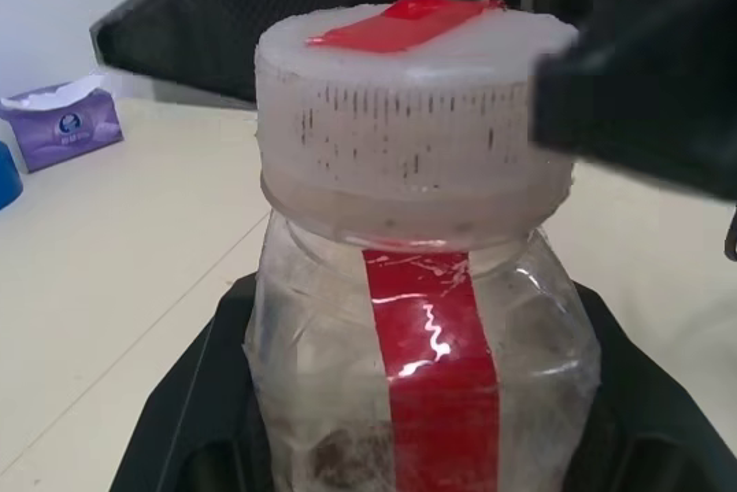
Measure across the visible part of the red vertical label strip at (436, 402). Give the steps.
Actual span ≈ 1.1 cm
Edges: (391, 408), (498, 395)
Span in pixels = √((498 − 391)² + (408 − 395)²) = 108 px
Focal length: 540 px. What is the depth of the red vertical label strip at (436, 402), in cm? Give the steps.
Distance = focal length × actual span / span in pixels = 540 × 1.1 / 108 = 5.5 cm
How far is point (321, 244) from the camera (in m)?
0.06
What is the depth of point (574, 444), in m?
0.06
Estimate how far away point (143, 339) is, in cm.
34.6
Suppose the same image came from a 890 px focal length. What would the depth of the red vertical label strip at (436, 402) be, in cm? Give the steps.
Distance = focal length × actual span / span in pixels = 890 × 1.1 / 108 = 9.1 cm
